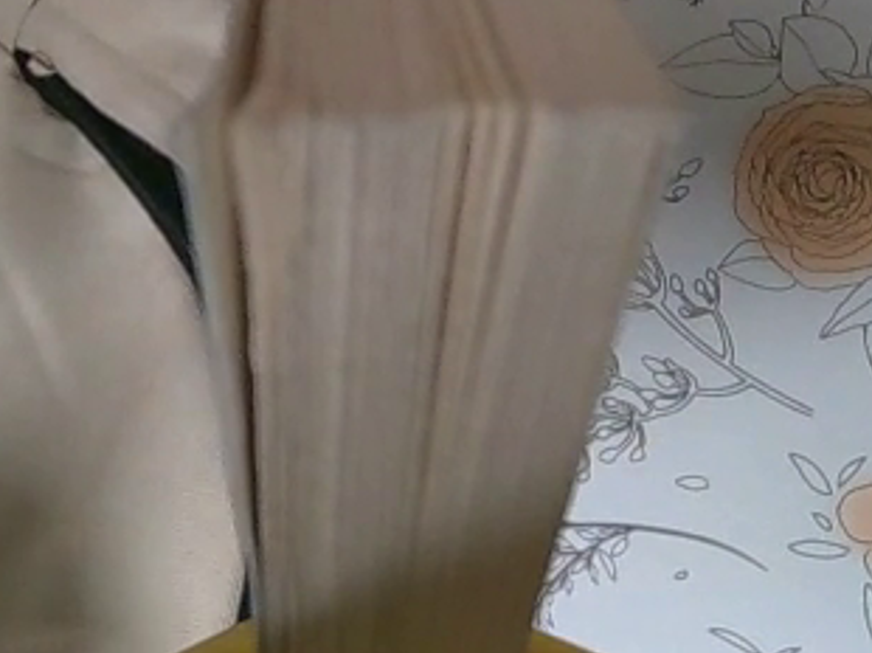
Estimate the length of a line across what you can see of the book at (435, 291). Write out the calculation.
True span ~ 1.9 cm
Edge pixels: (198, 237), (612, 332)
Span in the image = sqrt((612 - 198)**2 + (332 - 237)**2) = 425 px
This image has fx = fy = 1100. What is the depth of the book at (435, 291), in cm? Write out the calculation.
Distance from the camera = focal length * true span / span in the image = 1100 * 1.9 / 425 = 4.9 cm
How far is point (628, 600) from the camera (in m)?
0.237
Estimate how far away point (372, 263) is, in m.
0.048
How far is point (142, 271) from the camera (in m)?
0.306
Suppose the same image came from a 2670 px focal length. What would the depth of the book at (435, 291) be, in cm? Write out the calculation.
Distance from the camera = focal length * true span / span in the image = 2670 * 1.9 / 425 = 11.9 cm
